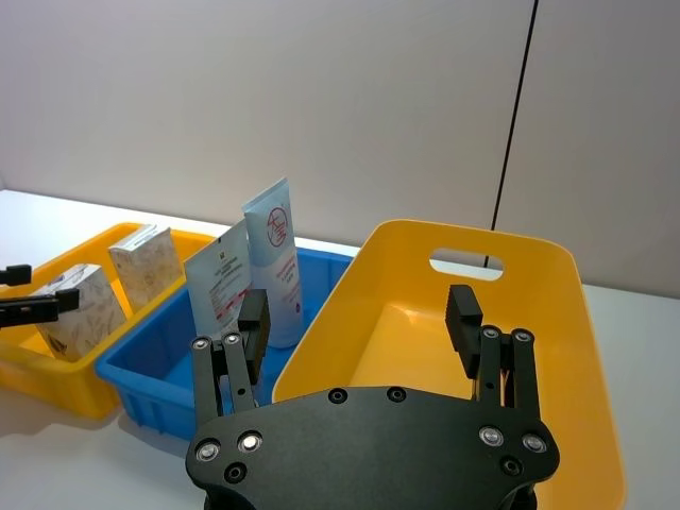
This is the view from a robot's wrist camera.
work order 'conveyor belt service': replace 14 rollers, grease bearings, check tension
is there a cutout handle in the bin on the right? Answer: yes, there is
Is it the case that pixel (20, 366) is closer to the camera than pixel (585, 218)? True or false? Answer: true
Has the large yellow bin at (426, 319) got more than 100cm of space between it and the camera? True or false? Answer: false
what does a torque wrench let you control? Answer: how tightly a bolt or nut is turned
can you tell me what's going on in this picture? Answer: a black two-fingered gripper is held over plastic bins on a white table, some of them holding boxes and tube-style packages.
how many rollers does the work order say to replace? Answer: 14 rollers
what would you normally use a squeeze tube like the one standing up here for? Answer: holding and dispensing cream or lotion
